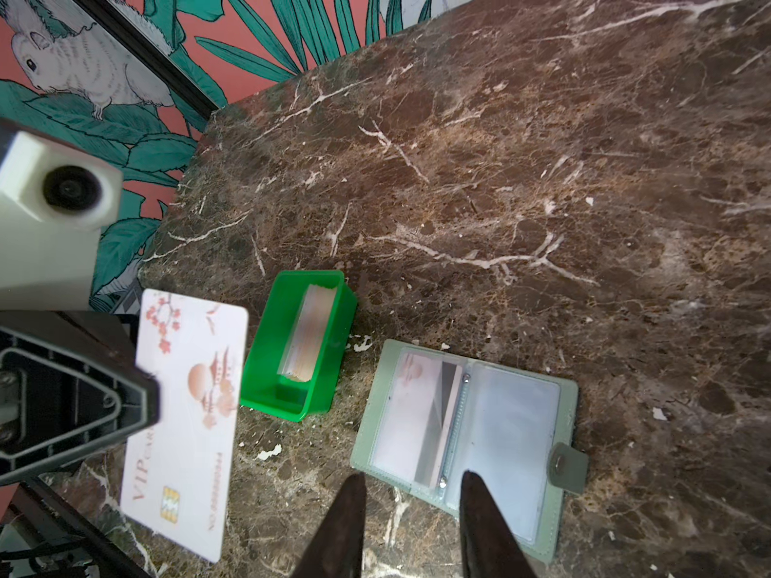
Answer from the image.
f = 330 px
In a selfie-style mirrored version of this photo, is the card located at (193, 332) on the left side? Answer: no
Of the two sideways gaps around the card located at (193, 332), is the gap to the left border the larger one? Answer: no
